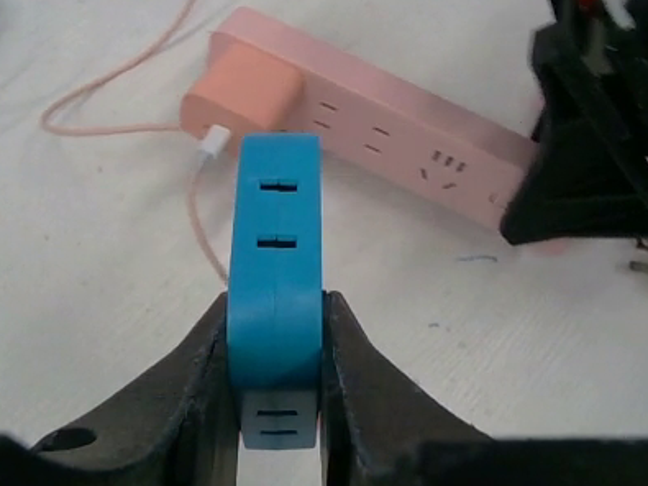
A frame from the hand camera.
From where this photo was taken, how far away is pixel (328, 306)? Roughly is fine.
0.13 m
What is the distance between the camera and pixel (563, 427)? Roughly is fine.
0.34 m
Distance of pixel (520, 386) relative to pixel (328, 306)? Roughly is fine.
0.24 m
